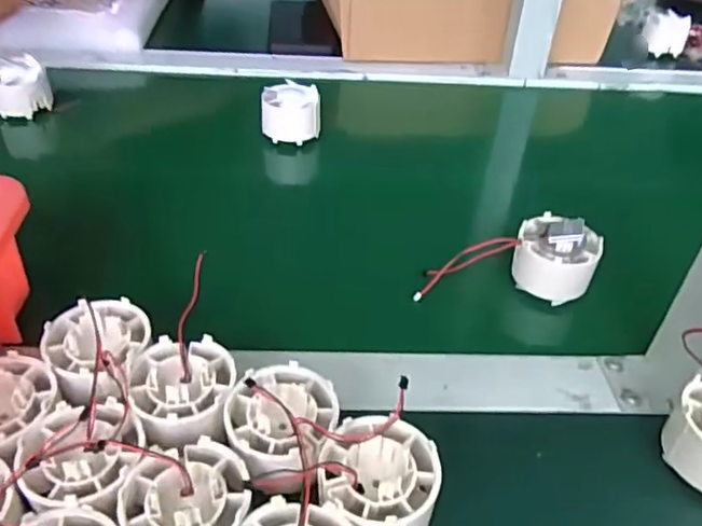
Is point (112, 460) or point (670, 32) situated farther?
point (670, 32)

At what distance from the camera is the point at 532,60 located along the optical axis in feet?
2.261

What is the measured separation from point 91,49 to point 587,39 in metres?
0.559

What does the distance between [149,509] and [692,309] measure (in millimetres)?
279

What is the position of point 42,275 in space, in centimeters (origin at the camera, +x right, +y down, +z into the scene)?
(-37.2, 1.5, 76.0)

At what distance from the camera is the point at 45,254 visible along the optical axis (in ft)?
2.531

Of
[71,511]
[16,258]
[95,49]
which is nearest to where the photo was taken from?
[71,511]

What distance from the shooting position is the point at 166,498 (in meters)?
0.266

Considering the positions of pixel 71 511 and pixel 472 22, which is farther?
pixel 472 22

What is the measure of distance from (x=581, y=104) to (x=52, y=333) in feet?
2.298

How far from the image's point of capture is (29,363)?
1.014ft

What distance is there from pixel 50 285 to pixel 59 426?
1.779 feet

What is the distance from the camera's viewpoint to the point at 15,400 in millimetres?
285

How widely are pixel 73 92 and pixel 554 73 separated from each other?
530 millimetres

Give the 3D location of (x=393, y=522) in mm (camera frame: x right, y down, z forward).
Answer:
(17, 103, 249)

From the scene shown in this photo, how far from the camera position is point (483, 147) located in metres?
0.769

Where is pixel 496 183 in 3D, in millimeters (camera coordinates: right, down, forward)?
(185, -100, 797)

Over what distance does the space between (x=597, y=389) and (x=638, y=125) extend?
549 mm

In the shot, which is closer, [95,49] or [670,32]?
[95,49]

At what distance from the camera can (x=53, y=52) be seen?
0.648 m

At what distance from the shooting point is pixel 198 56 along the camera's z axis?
2.284 ft

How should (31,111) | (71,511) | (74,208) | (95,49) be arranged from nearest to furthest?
(71,511)
(31,111)
(95,49)
(74,208)

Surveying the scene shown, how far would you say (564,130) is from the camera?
826mm
